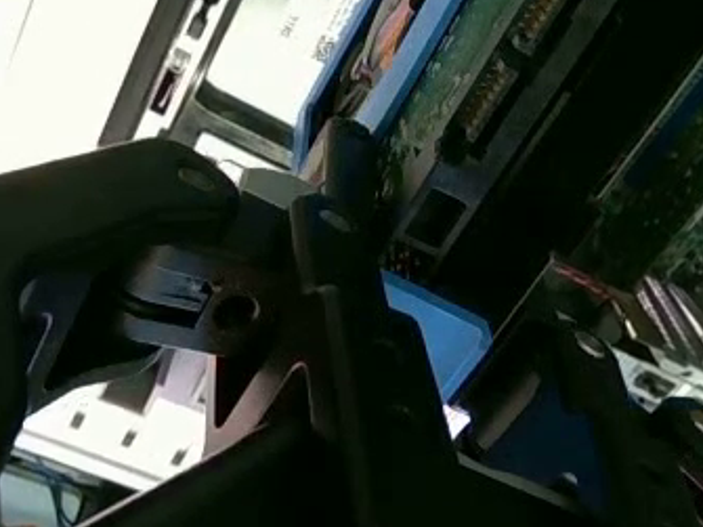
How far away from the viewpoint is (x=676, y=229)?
0.43m

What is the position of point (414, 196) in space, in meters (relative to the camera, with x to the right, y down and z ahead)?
(0.010, -0.010, 0.129)

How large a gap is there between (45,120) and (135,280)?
0.42 metres

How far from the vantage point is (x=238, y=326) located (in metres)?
0.11

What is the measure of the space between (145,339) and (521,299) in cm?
6.1

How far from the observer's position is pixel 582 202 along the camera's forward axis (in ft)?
0.42

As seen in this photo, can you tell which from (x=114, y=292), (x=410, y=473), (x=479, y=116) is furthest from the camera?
(x=479, y=116)

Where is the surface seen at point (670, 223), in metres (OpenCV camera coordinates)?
(0.167, -0.021, 0.433)

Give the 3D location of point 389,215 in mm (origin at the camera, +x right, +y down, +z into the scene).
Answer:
(6, -8, 136)

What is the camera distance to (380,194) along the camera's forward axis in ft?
0.47

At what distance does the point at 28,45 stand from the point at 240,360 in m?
0.41

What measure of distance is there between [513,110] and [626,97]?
0.02m

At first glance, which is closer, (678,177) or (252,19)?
(252,19)

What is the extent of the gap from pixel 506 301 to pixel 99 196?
68 mm

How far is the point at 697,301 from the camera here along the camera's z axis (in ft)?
1.69

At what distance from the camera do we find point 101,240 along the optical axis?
93 mm

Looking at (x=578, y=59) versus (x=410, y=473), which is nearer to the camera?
(x=410, y=473)

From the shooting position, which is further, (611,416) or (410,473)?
(611,416)

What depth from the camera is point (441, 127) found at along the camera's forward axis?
0.13 meters

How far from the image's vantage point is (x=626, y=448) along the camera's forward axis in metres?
0.10

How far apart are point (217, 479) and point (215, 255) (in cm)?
3.7

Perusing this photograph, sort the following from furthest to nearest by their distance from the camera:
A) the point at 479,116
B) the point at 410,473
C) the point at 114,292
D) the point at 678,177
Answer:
1. the point at 678,177
2. the point at 479,116
3. the point at 114,292
4. the point at 410,473

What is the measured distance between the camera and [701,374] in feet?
1.25
